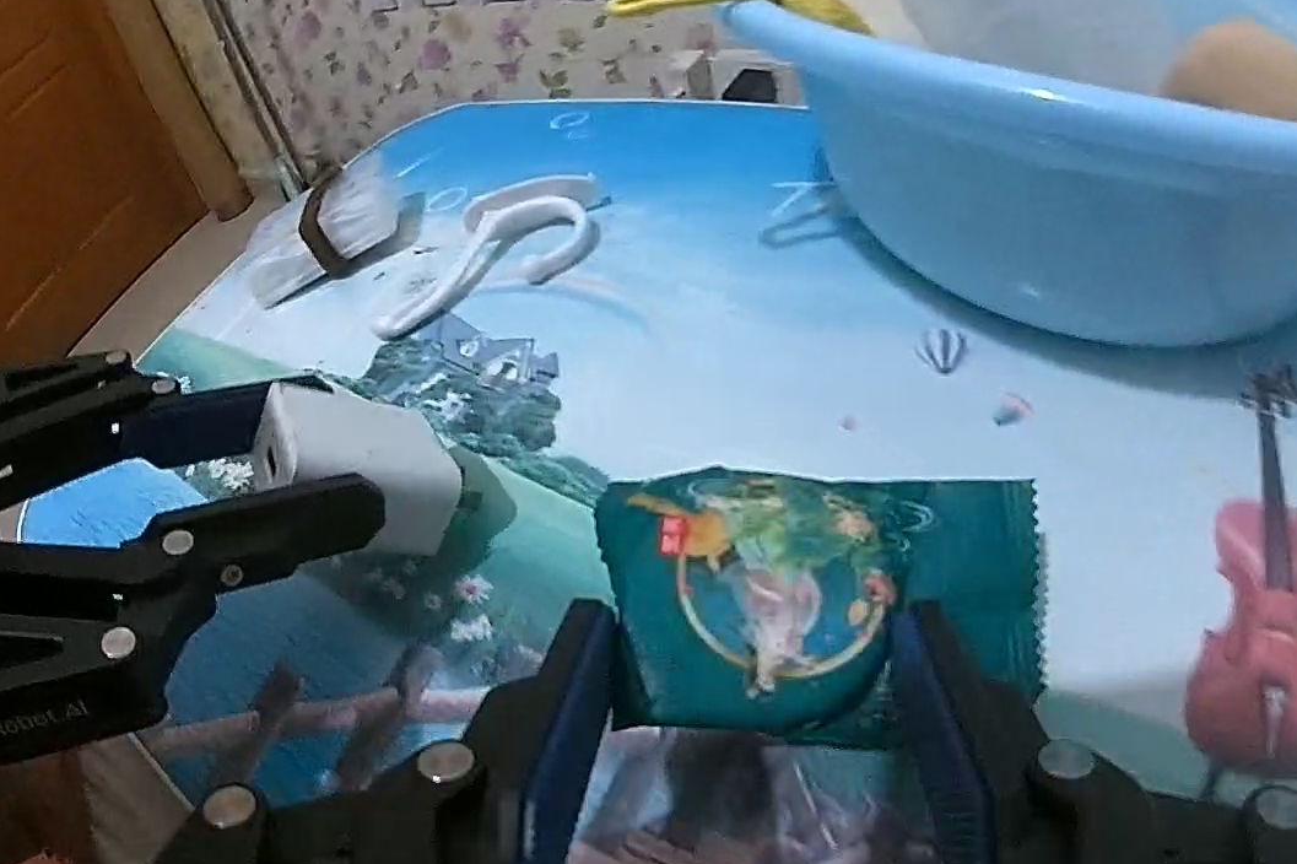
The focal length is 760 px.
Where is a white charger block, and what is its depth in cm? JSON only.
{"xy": [311, 448], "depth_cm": 14.0}
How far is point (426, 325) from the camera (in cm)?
26.6
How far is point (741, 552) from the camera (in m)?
0.11
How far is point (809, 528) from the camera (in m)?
0.12
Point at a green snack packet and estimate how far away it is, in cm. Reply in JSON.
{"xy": [761, 592], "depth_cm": 11.1}
